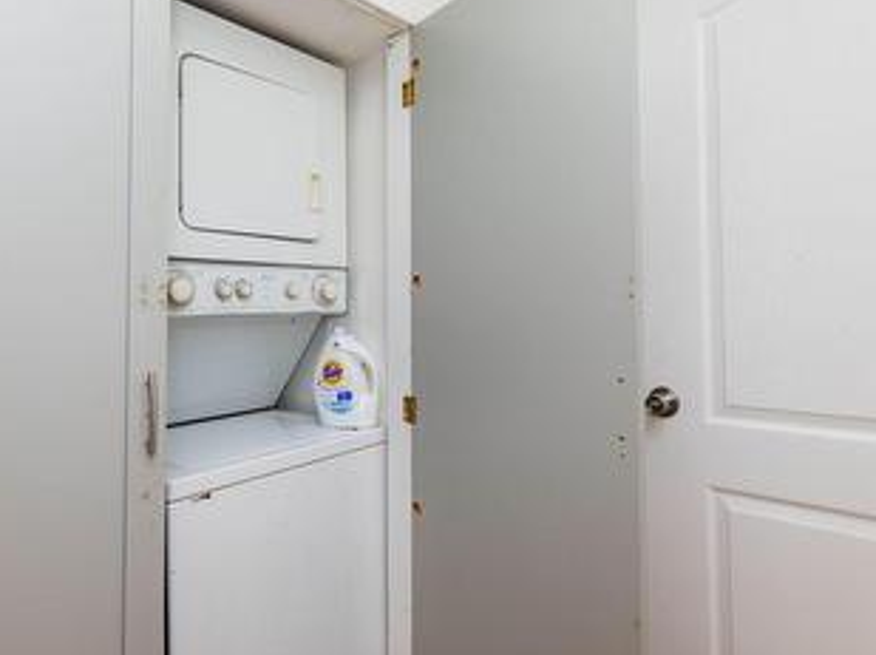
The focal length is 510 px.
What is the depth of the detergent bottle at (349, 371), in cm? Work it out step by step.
Edges: (344, 327), (344, 429)
True span ≈ 34.8 cm
Span in pixels = 429 − 327 = 102 px
Depth = focal length × true span ÷ span in pixels = 510 × 34.8 ÷ 102 = 174.0 cm
